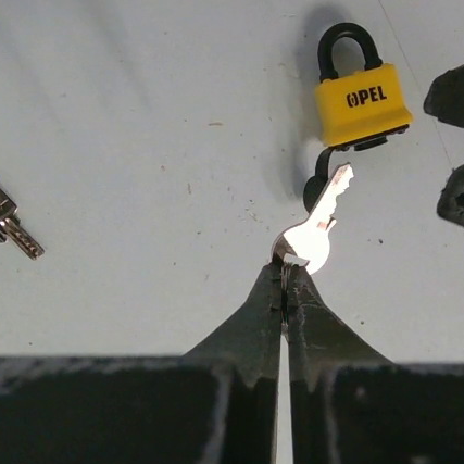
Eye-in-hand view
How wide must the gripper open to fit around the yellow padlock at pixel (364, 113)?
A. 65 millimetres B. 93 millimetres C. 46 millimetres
C.
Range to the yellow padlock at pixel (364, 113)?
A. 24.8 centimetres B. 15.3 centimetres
A.
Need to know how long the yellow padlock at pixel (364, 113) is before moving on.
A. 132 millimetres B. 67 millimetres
B.
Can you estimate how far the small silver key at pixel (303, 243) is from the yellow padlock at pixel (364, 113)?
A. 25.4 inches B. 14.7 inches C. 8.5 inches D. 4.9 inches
D.
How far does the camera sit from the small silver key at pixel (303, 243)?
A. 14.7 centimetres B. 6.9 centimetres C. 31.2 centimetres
A.
